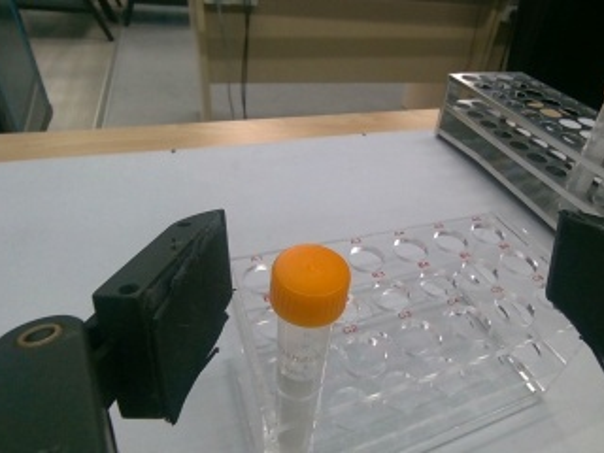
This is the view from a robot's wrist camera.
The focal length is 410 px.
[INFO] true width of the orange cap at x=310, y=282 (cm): 1.9
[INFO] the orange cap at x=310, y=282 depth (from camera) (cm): 10.2
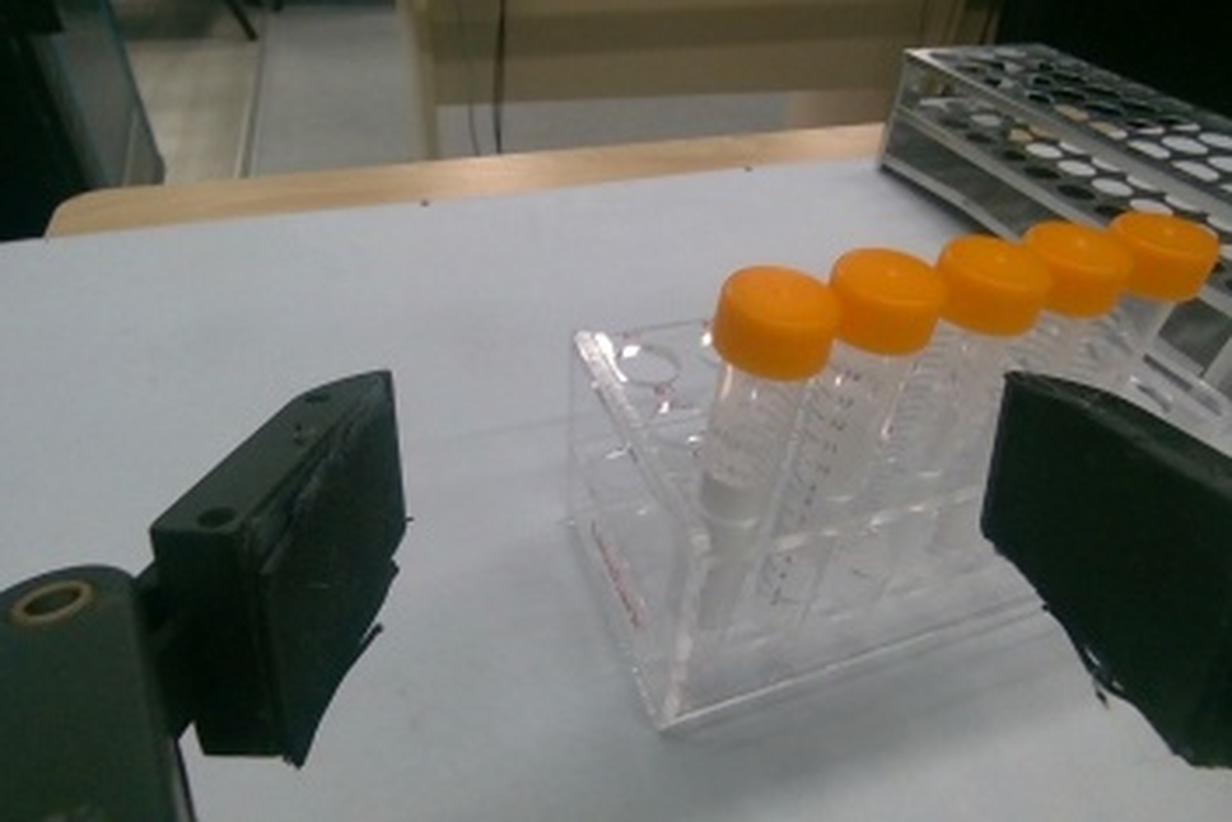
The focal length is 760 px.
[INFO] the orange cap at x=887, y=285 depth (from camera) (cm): 13.5
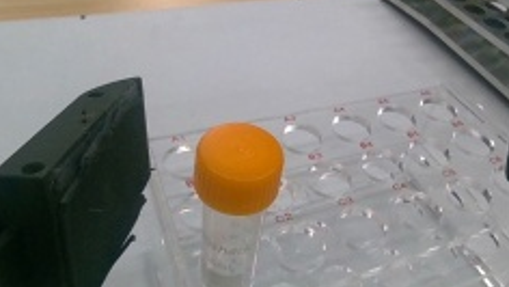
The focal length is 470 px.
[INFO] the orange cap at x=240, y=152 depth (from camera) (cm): 10.9
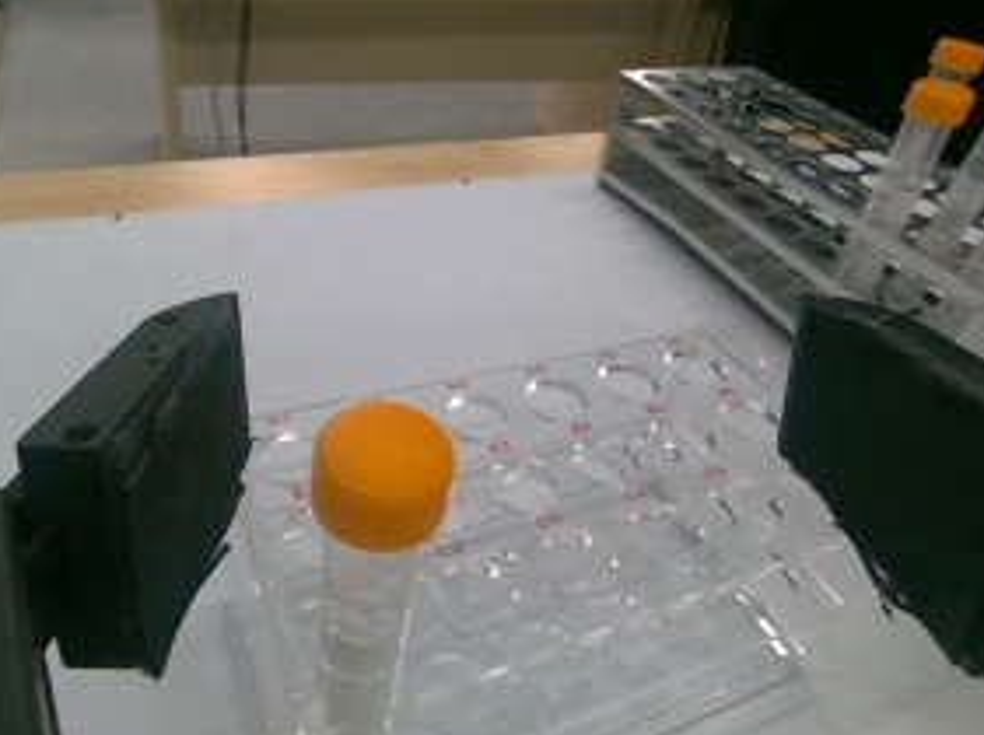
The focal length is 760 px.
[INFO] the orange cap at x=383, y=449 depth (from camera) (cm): 11.0
